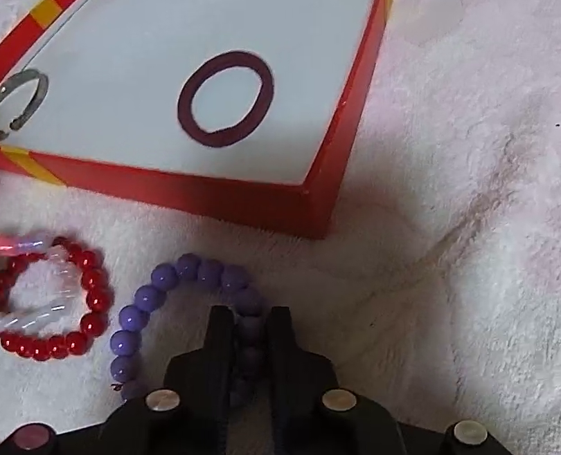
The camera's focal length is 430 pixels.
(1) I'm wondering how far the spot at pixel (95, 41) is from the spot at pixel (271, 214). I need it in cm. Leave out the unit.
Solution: 20.3
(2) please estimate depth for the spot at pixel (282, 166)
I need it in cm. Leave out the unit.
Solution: 15.8
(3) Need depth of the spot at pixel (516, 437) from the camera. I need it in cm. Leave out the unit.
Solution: 9.7
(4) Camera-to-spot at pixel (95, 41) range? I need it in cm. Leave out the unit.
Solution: 24.8
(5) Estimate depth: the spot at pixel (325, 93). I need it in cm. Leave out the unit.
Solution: 17.3
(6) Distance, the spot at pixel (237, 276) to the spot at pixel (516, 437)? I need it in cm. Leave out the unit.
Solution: 10.2
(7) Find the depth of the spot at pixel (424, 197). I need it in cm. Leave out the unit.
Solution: 14.5
